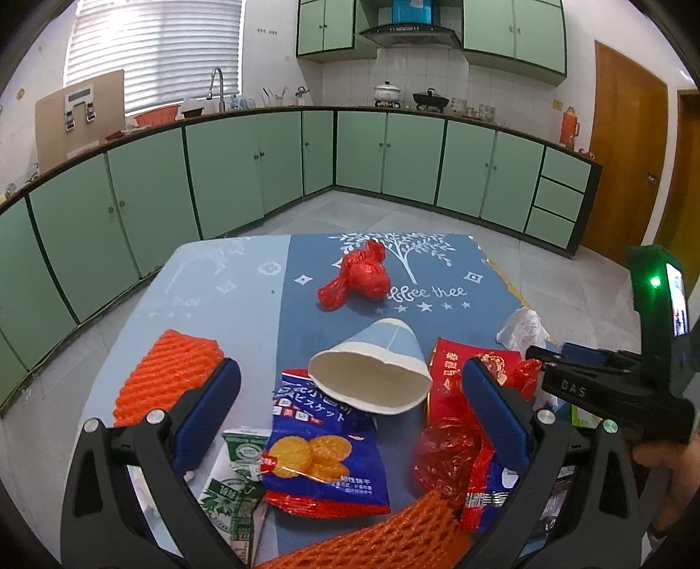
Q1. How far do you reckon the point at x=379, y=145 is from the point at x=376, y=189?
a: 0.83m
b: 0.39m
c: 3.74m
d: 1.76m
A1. b: 0.39m

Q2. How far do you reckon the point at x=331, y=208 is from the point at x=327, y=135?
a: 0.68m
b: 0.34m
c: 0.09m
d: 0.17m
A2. a: 0.68m

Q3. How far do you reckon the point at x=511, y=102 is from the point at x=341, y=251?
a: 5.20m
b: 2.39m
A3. b: 2.39m

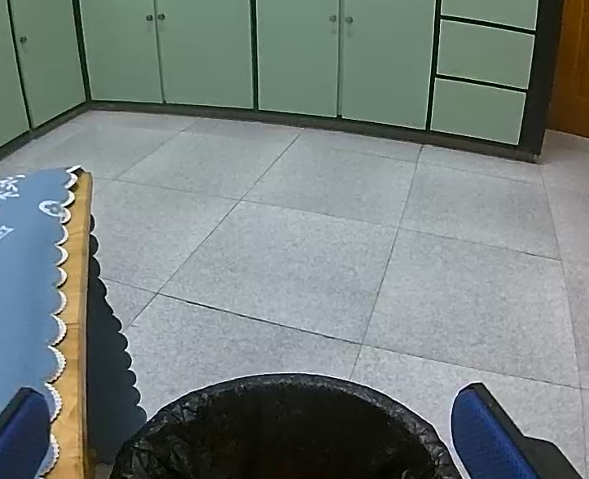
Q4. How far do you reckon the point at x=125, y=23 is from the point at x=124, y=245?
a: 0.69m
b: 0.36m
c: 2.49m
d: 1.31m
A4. d: 1.31m

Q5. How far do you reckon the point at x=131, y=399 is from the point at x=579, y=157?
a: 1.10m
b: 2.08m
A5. b: 2.08m

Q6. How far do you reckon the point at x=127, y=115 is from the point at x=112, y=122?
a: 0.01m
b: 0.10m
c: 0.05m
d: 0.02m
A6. b: 0.10m

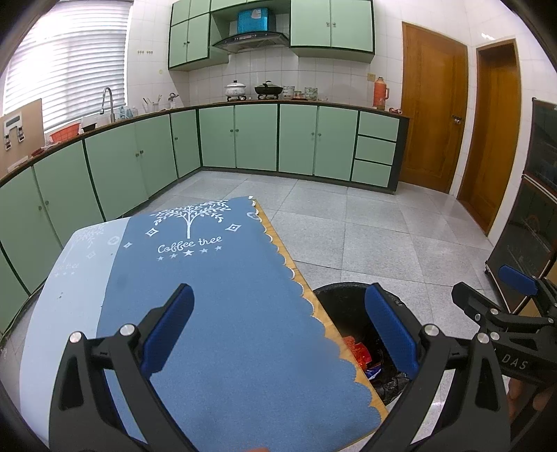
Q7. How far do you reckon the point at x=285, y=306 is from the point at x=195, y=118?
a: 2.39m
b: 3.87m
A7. a: 2.39m

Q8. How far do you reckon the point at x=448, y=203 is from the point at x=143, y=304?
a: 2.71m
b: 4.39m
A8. a: 2.71m

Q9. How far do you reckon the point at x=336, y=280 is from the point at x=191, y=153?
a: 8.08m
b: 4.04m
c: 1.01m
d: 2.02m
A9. d: 2.02m

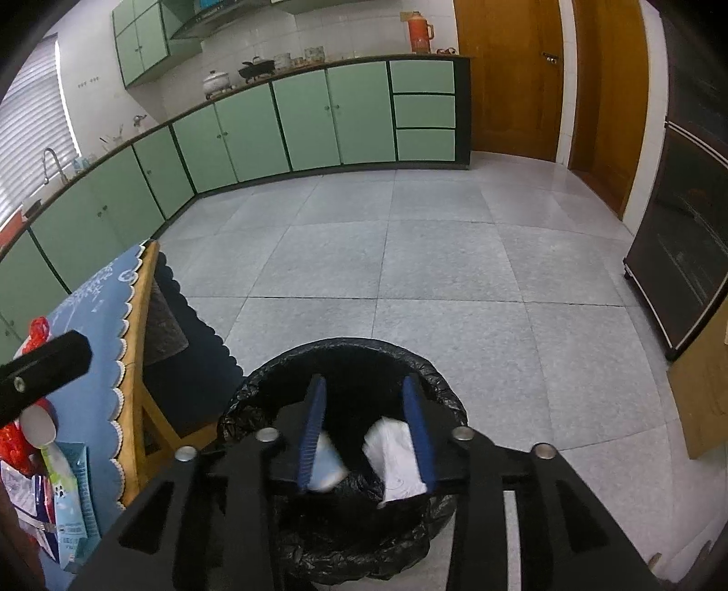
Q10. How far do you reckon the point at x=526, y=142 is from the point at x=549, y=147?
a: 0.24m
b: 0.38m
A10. a: 0.24m

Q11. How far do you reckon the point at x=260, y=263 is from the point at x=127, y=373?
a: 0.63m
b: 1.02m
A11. b: 1.02m

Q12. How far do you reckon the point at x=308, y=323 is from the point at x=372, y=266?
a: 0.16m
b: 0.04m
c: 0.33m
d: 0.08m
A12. c: 0.33m

